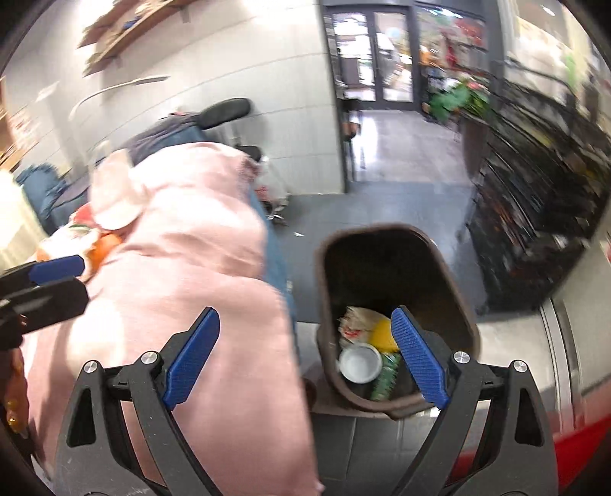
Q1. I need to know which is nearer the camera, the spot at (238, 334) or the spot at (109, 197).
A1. spot at (238, 334)

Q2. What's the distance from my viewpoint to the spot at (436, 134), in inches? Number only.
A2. 98.9

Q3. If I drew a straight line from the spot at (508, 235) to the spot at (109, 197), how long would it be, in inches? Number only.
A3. 42.1

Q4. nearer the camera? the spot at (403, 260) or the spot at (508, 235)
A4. spot at (403, 260)

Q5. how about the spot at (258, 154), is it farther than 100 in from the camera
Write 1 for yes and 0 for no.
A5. 0

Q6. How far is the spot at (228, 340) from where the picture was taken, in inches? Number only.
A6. 6.0

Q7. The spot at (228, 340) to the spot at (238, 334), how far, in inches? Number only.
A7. 0.4

